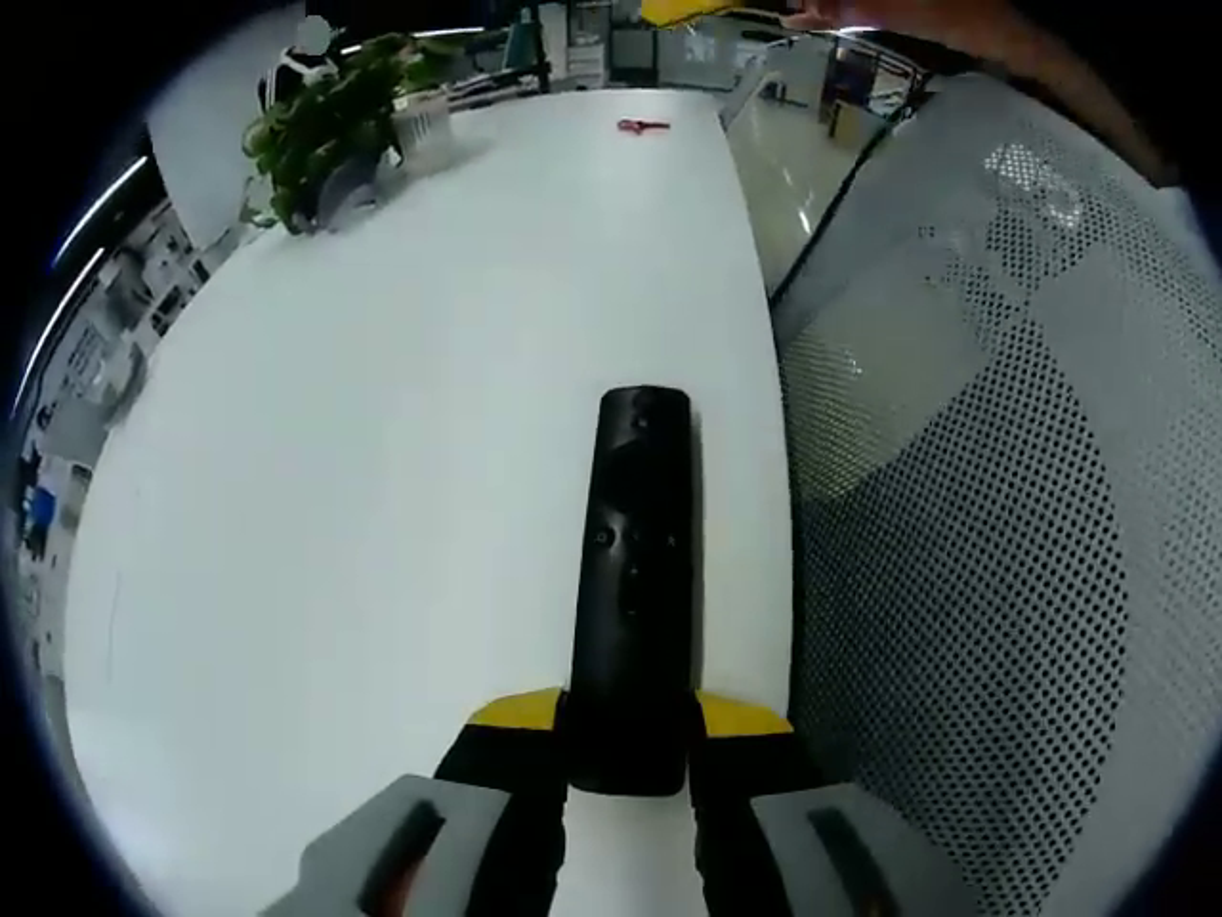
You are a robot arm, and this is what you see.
the long black remote control measured width - 0.035 m
